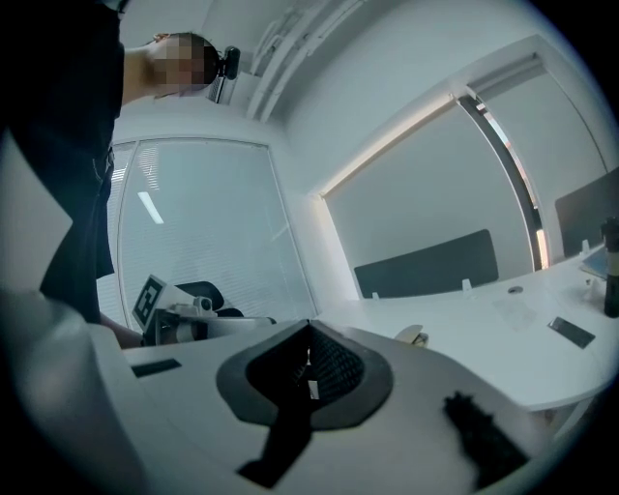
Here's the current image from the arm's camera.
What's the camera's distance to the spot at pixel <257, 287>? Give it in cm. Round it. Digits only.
89
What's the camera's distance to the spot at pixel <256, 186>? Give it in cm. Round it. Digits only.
110
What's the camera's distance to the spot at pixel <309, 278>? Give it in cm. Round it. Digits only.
110
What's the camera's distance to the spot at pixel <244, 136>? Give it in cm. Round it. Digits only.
114
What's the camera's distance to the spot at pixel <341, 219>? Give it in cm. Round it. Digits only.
124
